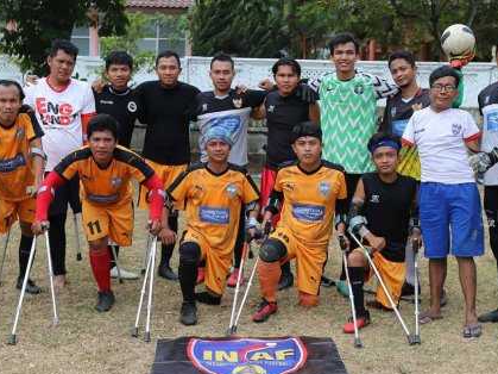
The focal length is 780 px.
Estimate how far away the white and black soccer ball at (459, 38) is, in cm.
672.7
